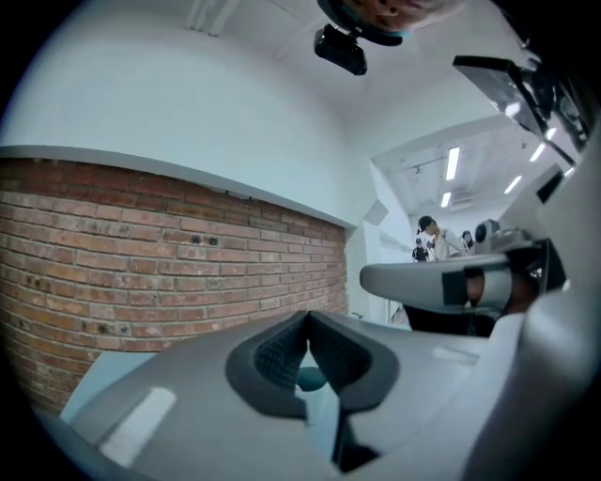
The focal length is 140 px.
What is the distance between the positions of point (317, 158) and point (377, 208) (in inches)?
26.13

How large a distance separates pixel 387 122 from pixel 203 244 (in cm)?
183.7

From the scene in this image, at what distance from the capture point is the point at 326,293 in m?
0.969

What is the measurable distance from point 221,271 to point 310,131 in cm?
111.9

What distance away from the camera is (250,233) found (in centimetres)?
65.4

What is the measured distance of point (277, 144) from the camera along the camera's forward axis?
0.678 m

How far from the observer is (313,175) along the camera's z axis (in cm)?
84.9

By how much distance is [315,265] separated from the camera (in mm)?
930

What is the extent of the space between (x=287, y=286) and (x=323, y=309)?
36.7 centimetres

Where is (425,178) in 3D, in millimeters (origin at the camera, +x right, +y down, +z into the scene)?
(3041, -1531, 2676)

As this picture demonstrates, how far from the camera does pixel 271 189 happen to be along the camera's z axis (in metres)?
0.617

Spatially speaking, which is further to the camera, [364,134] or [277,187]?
[364,134]

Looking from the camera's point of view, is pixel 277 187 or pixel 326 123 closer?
pixel 277 187

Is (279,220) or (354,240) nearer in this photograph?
(279,220)

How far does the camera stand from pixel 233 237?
595 mm

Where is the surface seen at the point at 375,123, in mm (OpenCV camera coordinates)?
(775, -1257, 1158)

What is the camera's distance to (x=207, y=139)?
0.425m
